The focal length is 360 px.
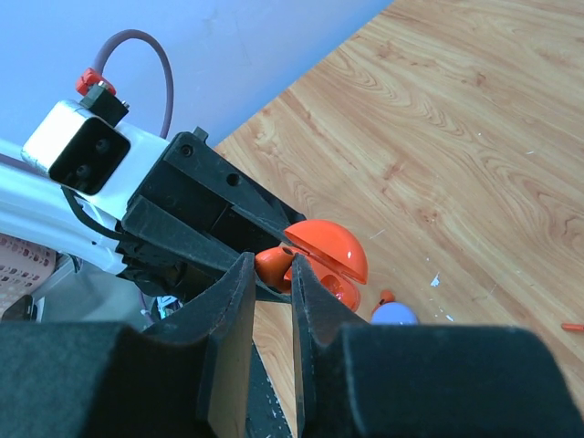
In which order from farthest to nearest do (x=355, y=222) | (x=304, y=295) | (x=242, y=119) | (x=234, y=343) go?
(x=242, y=119), (x=355, y=222), (x=304, y=295), (x=234, y=343)

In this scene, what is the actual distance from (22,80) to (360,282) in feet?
2.063

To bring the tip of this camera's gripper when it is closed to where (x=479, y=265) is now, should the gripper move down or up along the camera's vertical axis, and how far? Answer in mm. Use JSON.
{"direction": "down", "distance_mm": 34}

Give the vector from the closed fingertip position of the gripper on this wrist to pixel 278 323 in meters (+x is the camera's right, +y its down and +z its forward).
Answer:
(-0.007, 0.118, 0.310)

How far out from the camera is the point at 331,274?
16.9 centimetres

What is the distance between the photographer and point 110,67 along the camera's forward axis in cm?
58.1

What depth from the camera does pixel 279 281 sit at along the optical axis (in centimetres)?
14.9

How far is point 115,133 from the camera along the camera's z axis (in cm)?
20.5

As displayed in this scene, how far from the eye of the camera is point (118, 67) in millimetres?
586

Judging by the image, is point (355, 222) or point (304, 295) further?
point (355, 222)

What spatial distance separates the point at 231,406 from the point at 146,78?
655mm

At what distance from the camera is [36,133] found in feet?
0.608

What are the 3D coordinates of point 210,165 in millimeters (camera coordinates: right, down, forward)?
(-47, -30, 210)

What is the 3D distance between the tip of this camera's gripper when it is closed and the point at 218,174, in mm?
83

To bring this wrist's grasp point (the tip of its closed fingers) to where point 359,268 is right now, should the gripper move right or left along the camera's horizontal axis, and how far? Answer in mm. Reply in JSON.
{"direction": "right", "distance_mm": 38}

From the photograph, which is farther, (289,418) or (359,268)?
(289,418)

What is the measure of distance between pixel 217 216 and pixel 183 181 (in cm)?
3.2

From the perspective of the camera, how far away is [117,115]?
210 mm

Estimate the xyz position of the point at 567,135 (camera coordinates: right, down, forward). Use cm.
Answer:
(32.0, -9.3, 40.4)

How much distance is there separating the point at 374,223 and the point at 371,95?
0.242m

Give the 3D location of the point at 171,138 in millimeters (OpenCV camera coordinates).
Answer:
(-235, -156, 702)

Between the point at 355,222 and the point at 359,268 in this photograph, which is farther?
the point at 355,222

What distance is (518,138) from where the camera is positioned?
42.9cm

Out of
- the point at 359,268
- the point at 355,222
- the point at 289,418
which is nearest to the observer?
the point at 359,268

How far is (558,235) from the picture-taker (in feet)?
1.176

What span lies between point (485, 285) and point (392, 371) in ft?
1.290

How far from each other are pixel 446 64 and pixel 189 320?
0.592m
